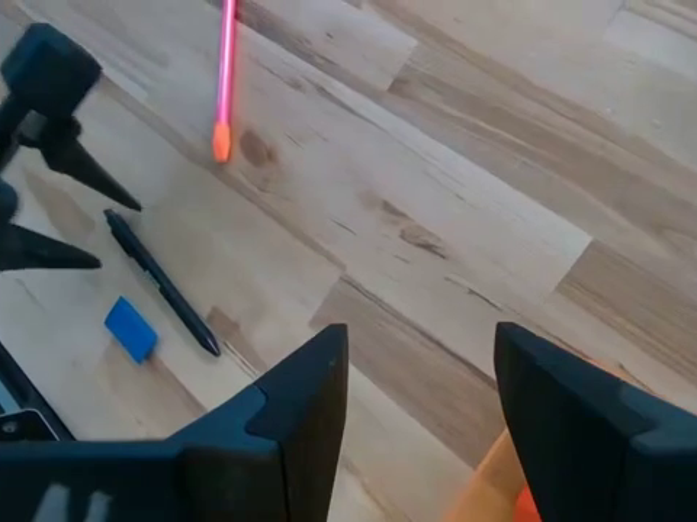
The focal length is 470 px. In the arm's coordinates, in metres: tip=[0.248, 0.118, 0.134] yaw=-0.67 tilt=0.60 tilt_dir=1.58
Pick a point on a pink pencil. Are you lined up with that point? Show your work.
Pink pencil: at (225, 55)
Spot straight below the gripper: (514, 321)
Offset right in the picture: about -0.184 m
Offset up in the picture: about 0.178 m
Picture right, in the arm's axes = (cos(yaw), sin(yaw)) = (cos(-0.67), sin(-0.67)) = (0.784, -0.621)
Picture up, in the arm's axes = (-sin(yaw), cos(yaw)) = (0.621, 0.784)
Move = offset right * picture right + offset up * picture up = -0.184 * (0.784, -0.621) + 0.178 * (0.621, 0.784) = (-0.034, 0.254) m
Target = tip + move = (0.248, 0.118) + (-0.034, 0.254) = (0.214, 0.372) m
Distance to move = sqrt((-0.034)^2 + 0.254^2) = 0.256 m
Lined up (within 0.02 m)? 0.256 >= 0.02, so no
